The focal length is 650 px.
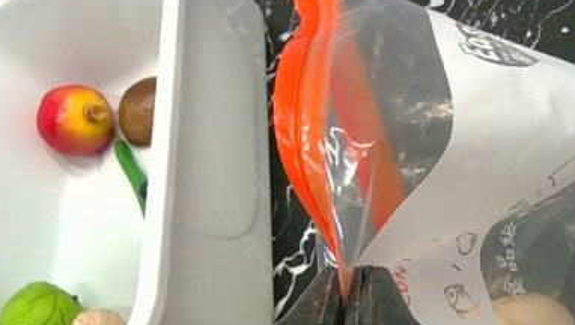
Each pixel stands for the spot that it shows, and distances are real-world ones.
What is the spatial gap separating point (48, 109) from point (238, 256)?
329mm

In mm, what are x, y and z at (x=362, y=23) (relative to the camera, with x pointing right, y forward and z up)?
(18, 154, 32)

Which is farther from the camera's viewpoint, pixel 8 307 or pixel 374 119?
pixel 8 307

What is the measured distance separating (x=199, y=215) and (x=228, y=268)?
4.2cm

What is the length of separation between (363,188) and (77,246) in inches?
23.32

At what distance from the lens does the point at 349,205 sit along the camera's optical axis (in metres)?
0.124

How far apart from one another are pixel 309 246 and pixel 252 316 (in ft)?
0.248

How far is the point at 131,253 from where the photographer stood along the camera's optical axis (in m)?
0.617

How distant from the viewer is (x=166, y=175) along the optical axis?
1.300ft

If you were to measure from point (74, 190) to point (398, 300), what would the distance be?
0.643m

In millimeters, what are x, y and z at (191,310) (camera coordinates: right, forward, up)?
(-55, 395, -88)

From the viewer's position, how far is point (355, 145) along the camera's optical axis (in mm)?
129

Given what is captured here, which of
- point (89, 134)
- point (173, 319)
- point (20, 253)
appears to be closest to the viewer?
point (173, 319)

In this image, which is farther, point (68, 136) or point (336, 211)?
point (68, 136)

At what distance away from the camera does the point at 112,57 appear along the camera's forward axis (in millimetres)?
724

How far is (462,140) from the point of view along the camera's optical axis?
5.25 inches

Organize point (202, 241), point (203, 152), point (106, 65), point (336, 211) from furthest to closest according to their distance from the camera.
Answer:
point (106, 65), point (203, 152), point (202, 241), point (336, 211)

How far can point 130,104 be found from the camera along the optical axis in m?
0.672

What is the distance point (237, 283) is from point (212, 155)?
89 millimetres

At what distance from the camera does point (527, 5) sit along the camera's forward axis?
1.542ft

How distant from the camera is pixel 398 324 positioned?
0.336 feet

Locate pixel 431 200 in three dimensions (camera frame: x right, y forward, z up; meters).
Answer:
(0.030, 0.133, -0.008)

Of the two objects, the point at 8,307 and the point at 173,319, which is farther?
the point at 8,307
